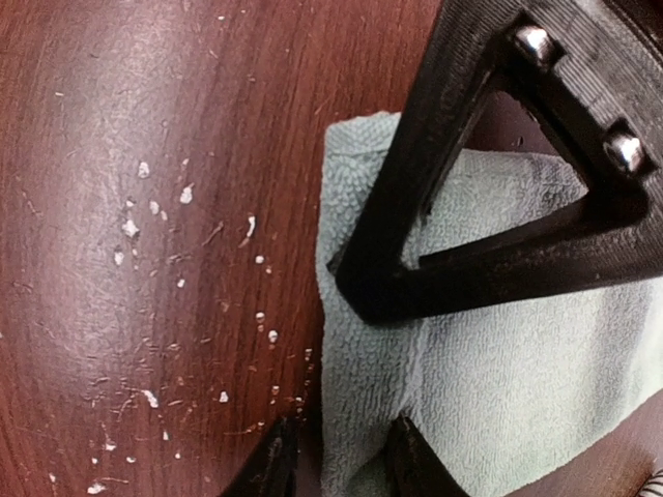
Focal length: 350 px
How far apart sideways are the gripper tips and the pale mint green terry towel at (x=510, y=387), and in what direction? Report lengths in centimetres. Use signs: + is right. +5.8
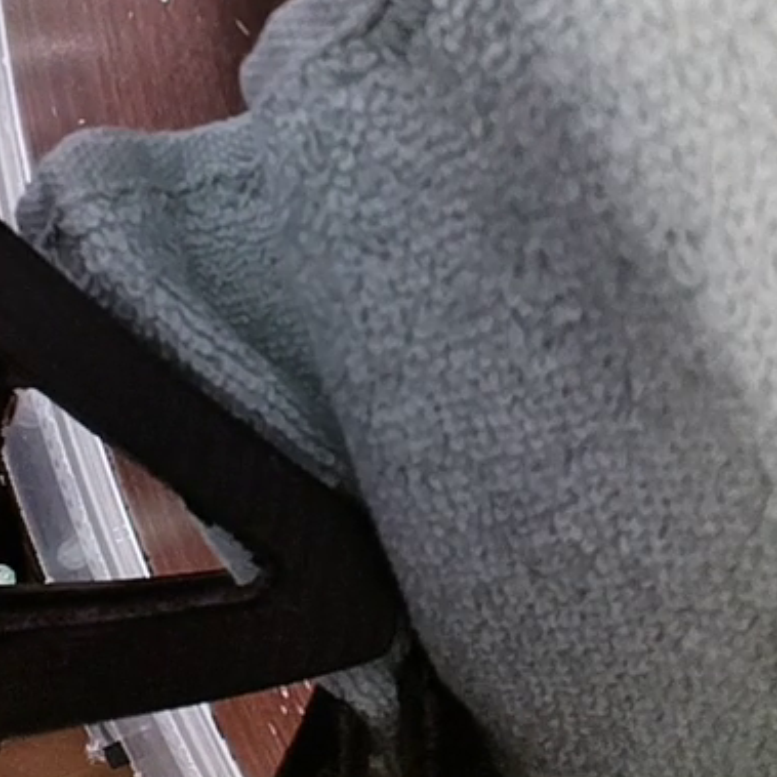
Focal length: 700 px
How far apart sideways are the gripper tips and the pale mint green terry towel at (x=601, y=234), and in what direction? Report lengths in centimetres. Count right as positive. +1.8
